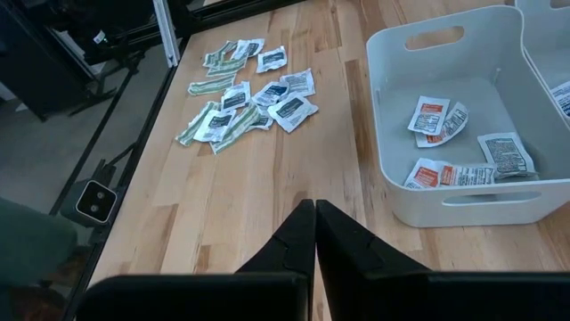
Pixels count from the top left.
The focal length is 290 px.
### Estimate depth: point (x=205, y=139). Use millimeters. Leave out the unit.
404

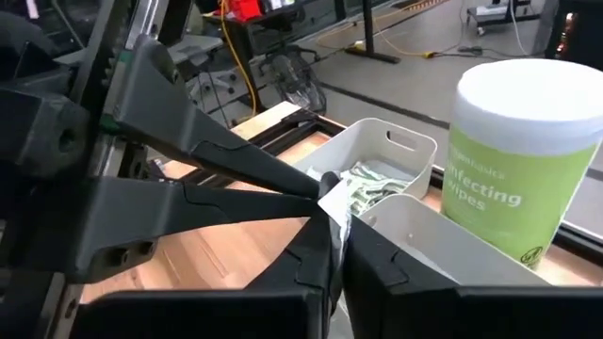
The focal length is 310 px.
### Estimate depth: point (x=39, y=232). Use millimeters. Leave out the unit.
83

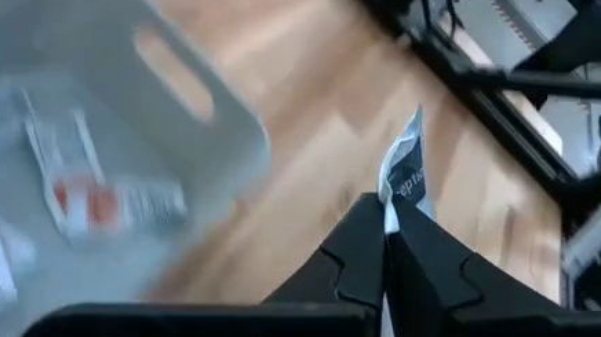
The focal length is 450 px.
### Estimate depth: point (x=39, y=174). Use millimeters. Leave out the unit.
236

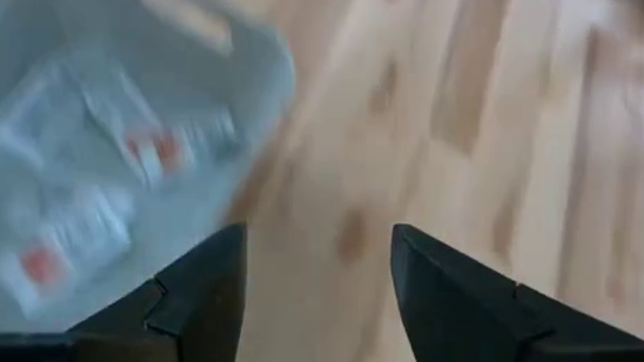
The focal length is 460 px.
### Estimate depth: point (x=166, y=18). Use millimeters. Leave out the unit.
241

